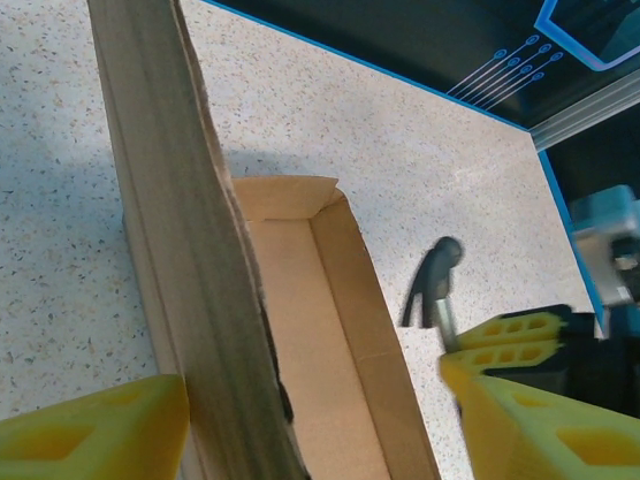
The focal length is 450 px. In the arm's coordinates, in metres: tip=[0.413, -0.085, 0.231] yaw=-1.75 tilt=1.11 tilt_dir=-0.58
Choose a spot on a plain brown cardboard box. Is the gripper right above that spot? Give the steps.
Plain brown cardboard box: pixel (363, 448)
Going straight down, the gripper lands at: (84, 443)
Gap right in the image ≈ 0.206 m
Gap up in the image ≈ 0.006 m
Image right, in the arm's axes = (cos(yaw), sin(yaw)) = (cos(-1.75), sin(-1.75)) = (-0.178, -0.984)
Image up, in the arm's axes = (-sin(yaw), cos(yaw)) = (0.984, -0.178)
Move = gap right · image right + gap up · image up = 0.206 · (-0.178, -0.984) + 0.006 · (0.984, -0.178) = (-0.031, -0.204) m
Goal = tip + move = (0.413, -0.085) + (-0.031, -0.204) = (0.382, -0.289) m
Distance to move = √((-0.031)² + (-0.204)²) = 0.206 m
Lined up (within 0.02 m)? 0.206 ≥ 0.02, so no
